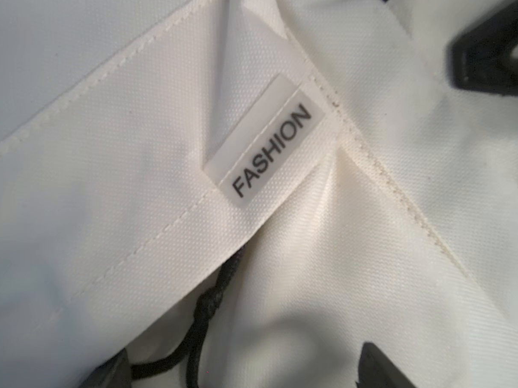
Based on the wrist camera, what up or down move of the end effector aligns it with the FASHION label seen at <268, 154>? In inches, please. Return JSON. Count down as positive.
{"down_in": -2.1}
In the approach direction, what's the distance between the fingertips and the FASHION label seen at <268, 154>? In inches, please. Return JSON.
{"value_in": 0.8}
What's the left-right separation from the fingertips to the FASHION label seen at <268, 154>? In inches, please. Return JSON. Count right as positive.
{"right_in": 0.3}
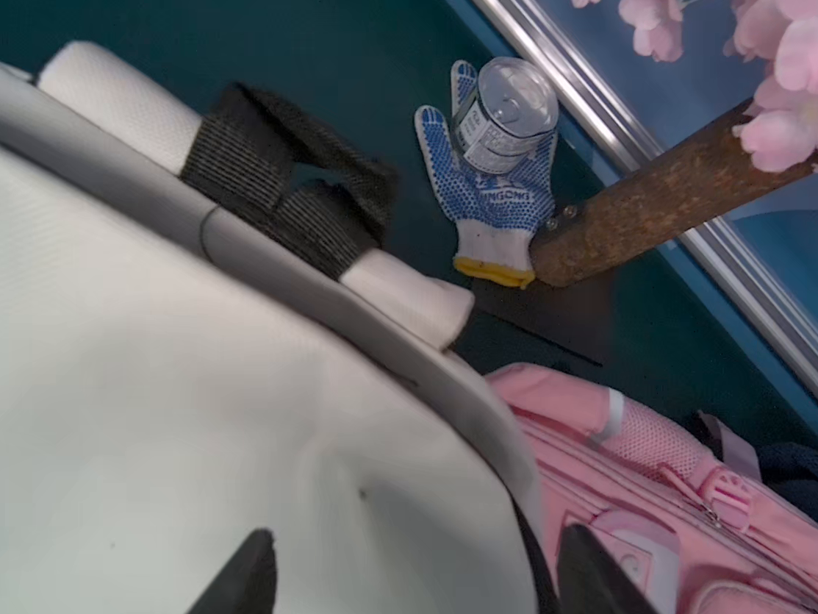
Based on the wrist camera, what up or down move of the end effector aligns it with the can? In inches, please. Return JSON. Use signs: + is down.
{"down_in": -1.0}
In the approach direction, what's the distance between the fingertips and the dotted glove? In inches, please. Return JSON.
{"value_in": 15.1}
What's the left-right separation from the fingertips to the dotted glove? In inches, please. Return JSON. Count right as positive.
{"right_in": 3.2}
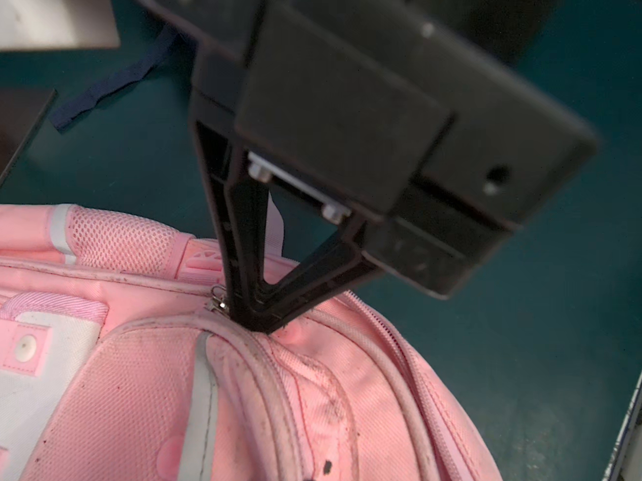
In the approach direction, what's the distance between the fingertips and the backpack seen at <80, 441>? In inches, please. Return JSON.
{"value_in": 1.4}
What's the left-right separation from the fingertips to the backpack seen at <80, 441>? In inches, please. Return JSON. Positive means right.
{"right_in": -3.6}
